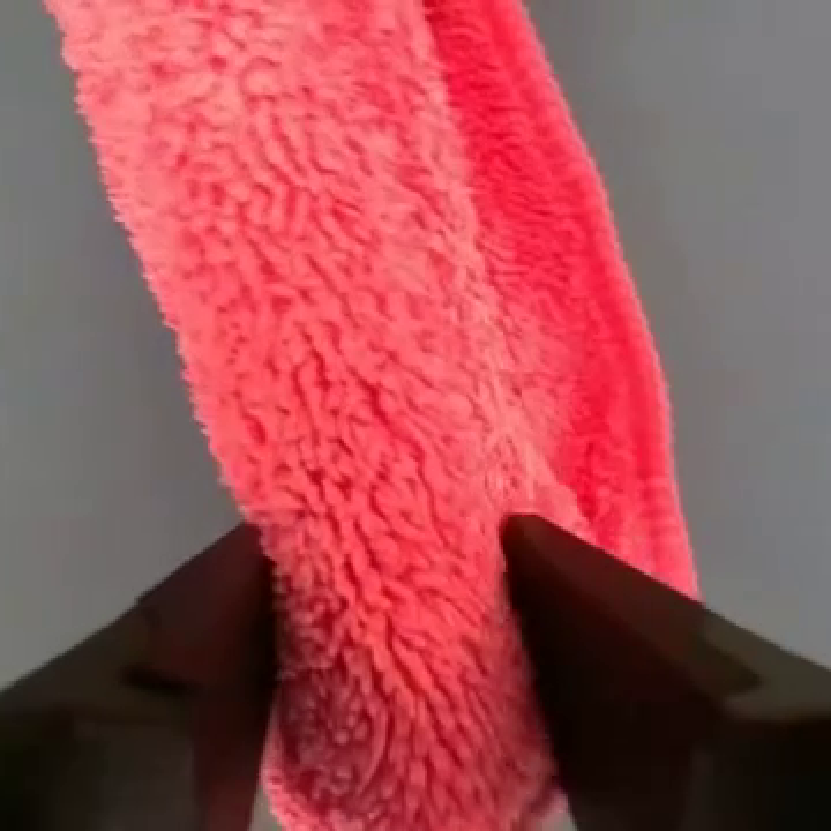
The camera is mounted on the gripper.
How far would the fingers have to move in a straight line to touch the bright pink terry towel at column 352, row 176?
My estimate: 5.2 centimeters.
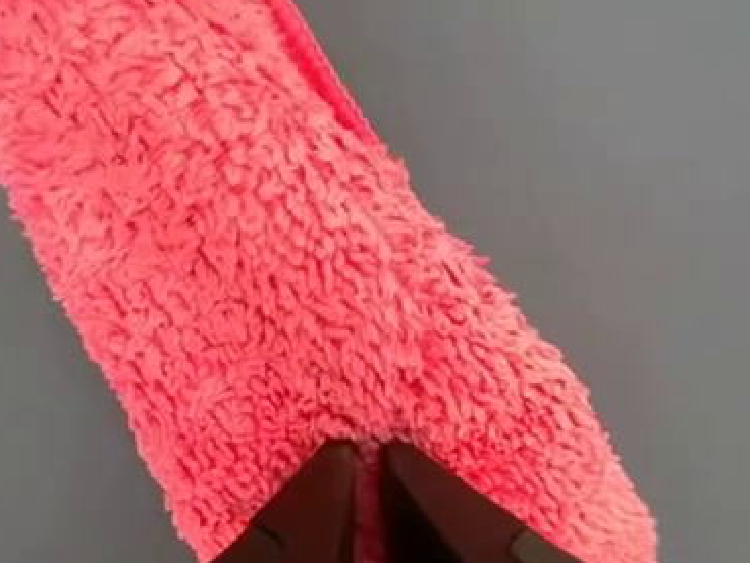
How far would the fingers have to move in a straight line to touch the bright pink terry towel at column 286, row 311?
My estimate: 3.0 centimeters.
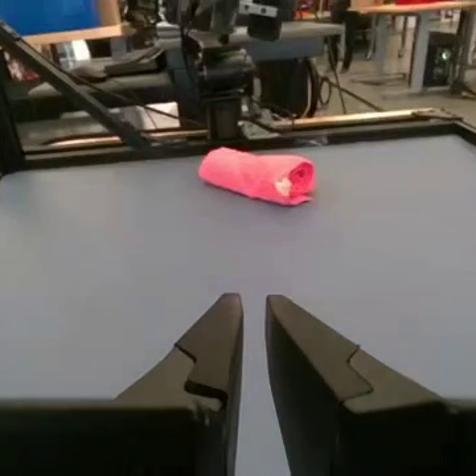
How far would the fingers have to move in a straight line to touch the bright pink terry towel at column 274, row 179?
My estimate: 43.2 centimeters.
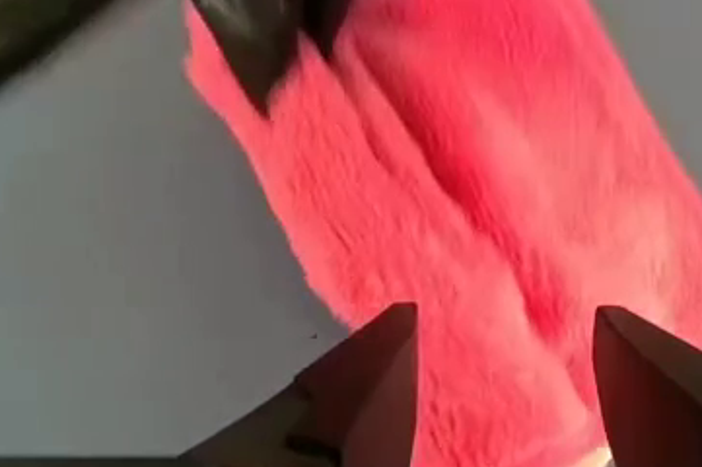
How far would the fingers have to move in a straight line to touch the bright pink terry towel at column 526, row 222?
My estimate: 9.3 centimeters.
